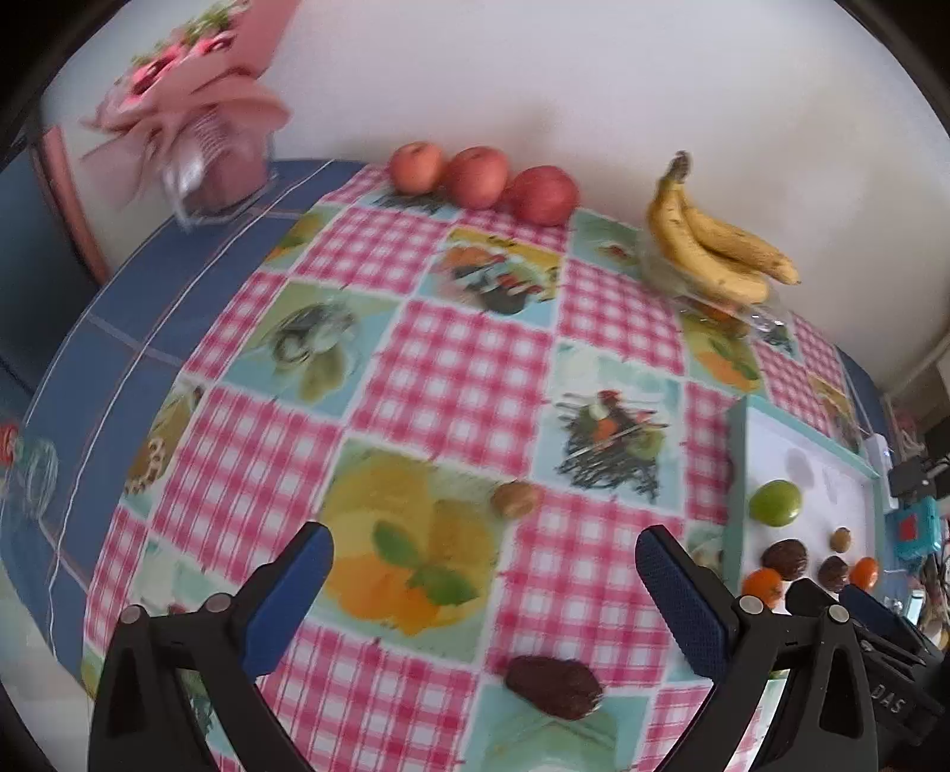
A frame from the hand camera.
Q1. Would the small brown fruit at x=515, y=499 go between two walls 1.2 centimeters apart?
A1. no

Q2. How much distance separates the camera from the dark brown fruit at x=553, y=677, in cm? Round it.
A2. approximately 15 centimeters

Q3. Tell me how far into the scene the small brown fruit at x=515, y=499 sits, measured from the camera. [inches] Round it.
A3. approximately 8 inches

